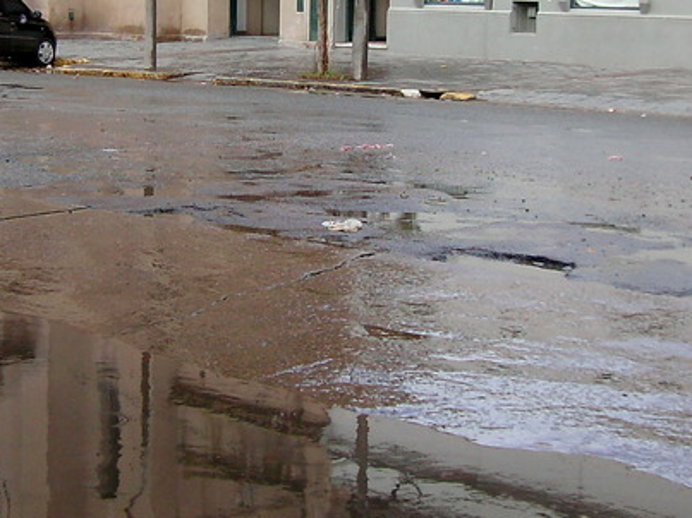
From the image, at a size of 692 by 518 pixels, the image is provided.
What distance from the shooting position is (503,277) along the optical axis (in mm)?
10138

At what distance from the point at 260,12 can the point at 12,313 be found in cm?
3170

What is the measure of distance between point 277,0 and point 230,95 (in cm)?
1577

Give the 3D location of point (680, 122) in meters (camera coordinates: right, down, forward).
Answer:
(4.24, -1.74, 21.61)

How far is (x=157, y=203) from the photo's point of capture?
1273cm

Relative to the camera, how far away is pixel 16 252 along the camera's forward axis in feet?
34.9

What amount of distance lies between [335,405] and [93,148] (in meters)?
9.52

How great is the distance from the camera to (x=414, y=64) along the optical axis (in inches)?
1222

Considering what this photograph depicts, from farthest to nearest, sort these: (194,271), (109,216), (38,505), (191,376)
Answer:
(109,216) > (194,271) > (191,376) > (38,505)

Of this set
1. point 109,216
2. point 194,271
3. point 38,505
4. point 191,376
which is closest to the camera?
point 38,505

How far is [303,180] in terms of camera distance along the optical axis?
1416 cm

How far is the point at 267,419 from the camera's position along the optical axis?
6.96m

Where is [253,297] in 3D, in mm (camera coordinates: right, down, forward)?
(-514, 213, 9366)

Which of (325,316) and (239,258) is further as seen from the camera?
(239,258)

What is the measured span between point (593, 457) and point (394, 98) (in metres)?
19.0

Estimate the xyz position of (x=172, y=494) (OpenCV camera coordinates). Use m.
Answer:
(-0.61, 0.83, 6.00)

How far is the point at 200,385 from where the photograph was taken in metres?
7.51

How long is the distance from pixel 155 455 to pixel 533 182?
8.32 meters

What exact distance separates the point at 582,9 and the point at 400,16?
13.4 feet

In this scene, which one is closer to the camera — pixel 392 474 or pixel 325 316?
pixel 392 474

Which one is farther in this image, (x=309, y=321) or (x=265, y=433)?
(x=309, y=321)

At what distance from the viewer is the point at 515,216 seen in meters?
12.4

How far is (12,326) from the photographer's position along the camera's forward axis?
8.61 m
